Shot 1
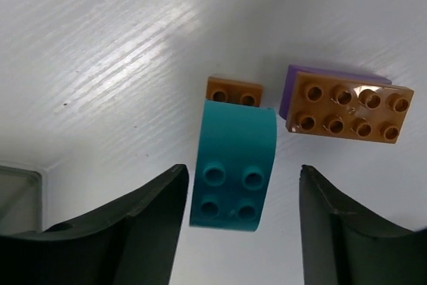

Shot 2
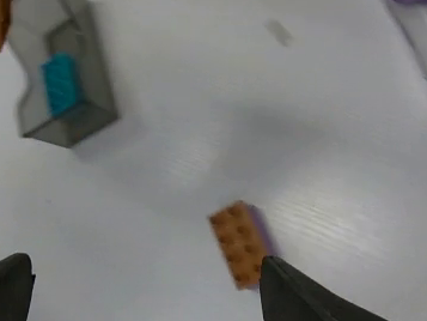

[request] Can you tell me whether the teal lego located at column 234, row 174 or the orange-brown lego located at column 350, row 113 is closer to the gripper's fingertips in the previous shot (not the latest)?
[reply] The teal lego.
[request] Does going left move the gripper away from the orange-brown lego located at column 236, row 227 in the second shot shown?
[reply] Yep.
